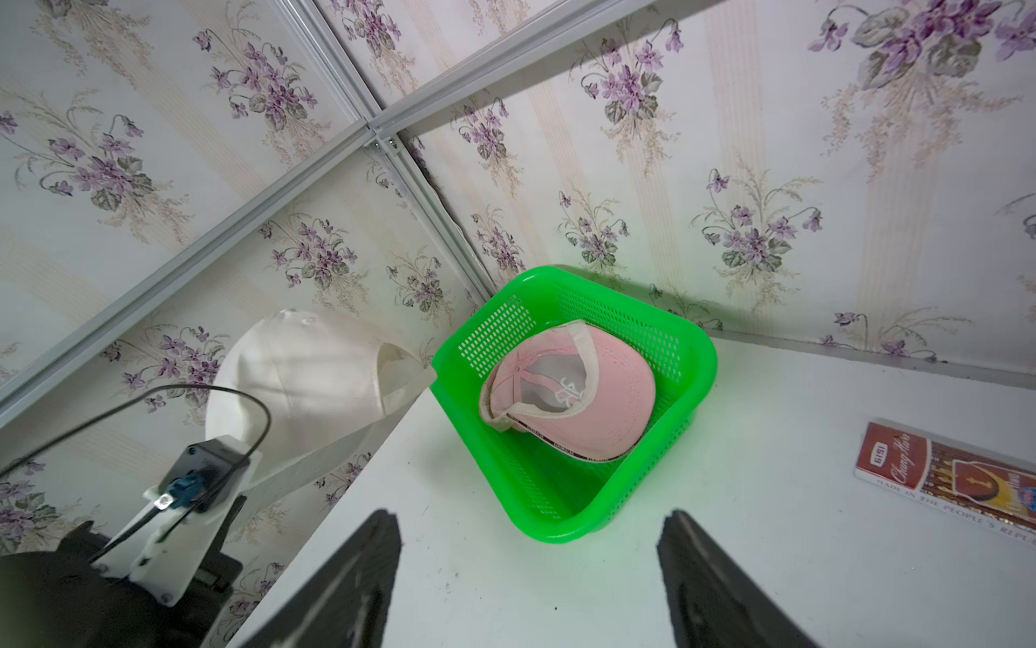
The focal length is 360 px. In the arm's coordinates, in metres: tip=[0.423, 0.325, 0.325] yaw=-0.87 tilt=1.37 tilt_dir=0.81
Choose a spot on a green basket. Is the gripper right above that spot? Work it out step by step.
Green basket: at (559, 533)
Going straight down, the gripper lands: below the picture
Offset right in the picture ~ -0.077 m
Offset up in the picture ~ 0.094 m
Picture right, in the arm's axes = (cos(yaw), sin(yaw)) = (cos(-0.87), sin(-0.87)) = (0.645, -0.764)
Picture up, in the arm's axes = (-sin(yaw), cos(yaw)) = (0.764, 0.645)
Move = offset right * picture right + offset up * picture up = -0.077 * (0.645, -0.764) + 0.094 * (0.764, 0.645) = (0.022, 0.119) m
Goal = tip + move = (0.423, 0.325) + (0.022, 0.119) = (0.445, 0.444) m
Distance to move = sqrt(0.022**2 + 0.119**2) = 0.121 m
Lined up (within 0.02 m)? 0.121 >= 0.02, so no
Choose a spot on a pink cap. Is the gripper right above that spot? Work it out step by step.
Pink cap: at (584, 392)
Going straight down, the gripper lands: below the picture
Offset right in the picture ~ -0.057 m
Offset up in the picture ~ 0.290 m
Picture right, in the arm's axes = (cos(yaw), sin(yaw)) = (cos(-0.87), sin(-0.87)) = (0.645, -0.764)
Picture up, in the arm's axes = (-sin(yaw), cos(yaw)) = (0.764, 0.645)
Move = offset right * picture right + offset up * picture up = -0.057 * (0.645, -0.764) + 0.290 * (0.764, 0.645) = (0.185, 0.231) m
Goal = tip + move = (0.423, 0.325) + (0.185, 0.231) = (0.608, 0.556) m
Distance to move = sqrt(0.185**2 + 0.231**2) = 0.296 m
Lined up (within 0.02 m)? 0.296 >= 0.02, so no
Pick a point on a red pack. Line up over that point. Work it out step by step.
Red pack: at (947, 477)
Going straight down, the gripper lands: below the picture
Offset right in the picture ~ 0.223 m
Offset up in the picture ~ 0.110 m
Picture right, in the arm's axes = (cos(yaw), sin(yaw)) = (cos(-0.87), sin(-0.87)) = (0.645, -0.764)
Picture up, in the arm's axes = (-sin(yaw), cos(yaw)) = (0.764, 0.645)
Move = offset right * picture right + offset up * picture up = 0.223 * (0.645, -0.764) + 0.110 * (0.764, 0.645) = (0.228, -0.099) m
Goal = tip + move = (0.423, 0.325) + (0.228, -0.099) = (0.651, 0.226) m
Distance to move = sqrt(0.228**2 + (-0.099)**2) = 0.249 m
Lined up already (within 0.02 m)? 0.249 >= 0.02, so no
